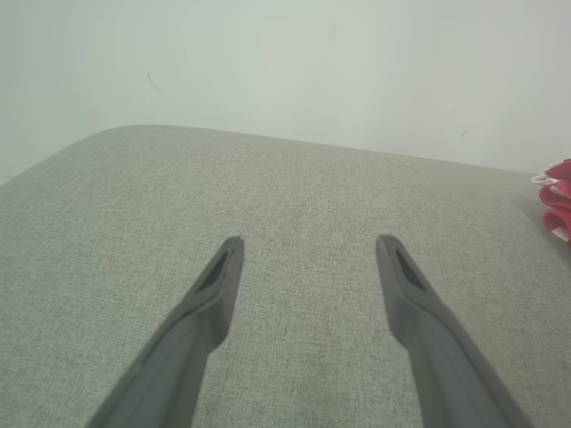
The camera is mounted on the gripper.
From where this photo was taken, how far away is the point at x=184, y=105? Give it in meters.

0.653

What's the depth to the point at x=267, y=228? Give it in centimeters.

27.8

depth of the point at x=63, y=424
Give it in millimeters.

160

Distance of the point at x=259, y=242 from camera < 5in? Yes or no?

no

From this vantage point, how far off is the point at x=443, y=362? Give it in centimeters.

6.4

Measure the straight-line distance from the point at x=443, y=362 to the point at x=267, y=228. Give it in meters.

0.220

